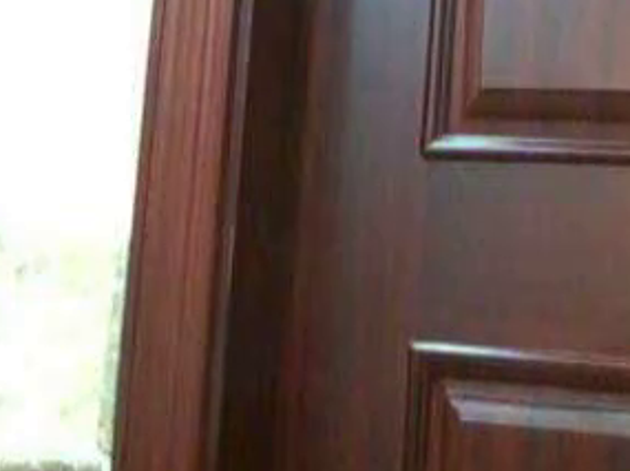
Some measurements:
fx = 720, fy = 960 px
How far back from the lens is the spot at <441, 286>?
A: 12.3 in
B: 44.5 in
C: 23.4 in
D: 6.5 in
C
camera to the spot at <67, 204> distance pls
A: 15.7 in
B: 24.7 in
B
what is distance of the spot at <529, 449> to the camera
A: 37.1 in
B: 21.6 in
B
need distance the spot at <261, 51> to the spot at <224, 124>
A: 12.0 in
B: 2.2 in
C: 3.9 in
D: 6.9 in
B
